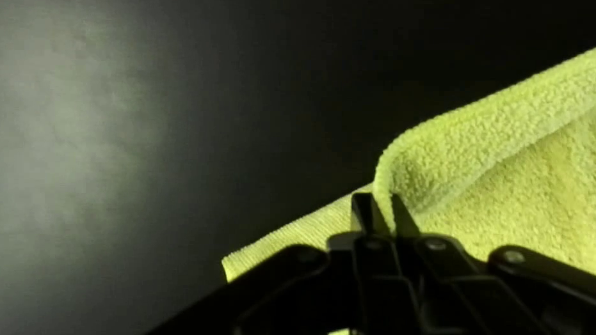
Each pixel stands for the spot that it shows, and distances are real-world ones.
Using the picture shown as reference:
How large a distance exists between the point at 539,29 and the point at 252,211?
166 mm

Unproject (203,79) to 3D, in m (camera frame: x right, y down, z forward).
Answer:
(-0.049, -0.045, 0.240)

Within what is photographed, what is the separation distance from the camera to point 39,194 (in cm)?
26.9

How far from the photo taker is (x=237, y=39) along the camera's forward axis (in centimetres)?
23.3

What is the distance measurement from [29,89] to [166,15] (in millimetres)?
88

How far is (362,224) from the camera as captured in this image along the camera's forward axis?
14.8cm

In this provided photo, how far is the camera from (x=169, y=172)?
0.256m

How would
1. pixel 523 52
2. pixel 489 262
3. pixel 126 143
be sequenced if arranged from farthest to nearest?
pixel 126 143
pixel 523 52
pixel 489 262

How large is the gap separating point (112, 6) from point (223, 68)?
6.3cm

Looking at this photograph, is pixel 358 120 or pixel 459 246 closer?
pixel 459 246

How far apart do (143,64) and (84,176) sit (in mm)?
74

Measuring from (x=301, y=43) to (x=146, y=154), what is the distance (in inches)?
4.06

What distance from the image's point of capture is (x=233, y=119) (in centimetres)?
24.4

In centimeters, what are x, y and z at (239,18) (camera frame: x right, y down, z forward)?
(-2.9, -7.3, 23.0)

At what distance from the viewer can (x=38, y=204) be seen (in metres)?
0.271

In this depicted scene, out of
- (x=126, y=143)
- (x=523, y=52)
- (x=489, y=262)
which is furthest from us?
(x=126, y=143)

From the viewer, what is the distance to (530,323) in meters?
0.090

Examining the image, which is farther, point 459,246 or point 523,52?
point 523,52

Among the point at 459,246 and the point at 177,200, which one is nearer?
the point at 459,246

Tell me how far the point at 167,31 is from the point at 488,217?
182 mm

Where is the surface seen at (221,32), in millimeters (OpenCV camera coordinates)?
(-38, -68, 233)

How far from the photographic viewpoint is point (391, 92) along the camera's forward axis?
23.1 centimetres

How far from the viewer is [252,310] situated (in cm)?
10.0
